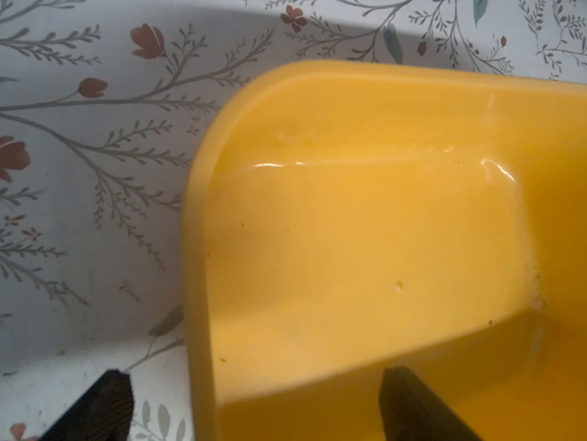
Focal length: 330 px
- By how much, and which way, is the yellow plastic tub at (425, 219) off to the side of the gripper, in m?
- 0.099 metres right
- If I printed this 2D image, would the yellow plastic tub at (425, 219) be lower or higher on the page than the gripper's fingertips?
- higher
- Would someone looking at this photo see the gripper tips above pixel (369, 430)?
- yes
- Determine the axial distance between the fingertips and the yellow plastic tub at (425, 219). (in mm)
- ~102 millimetres
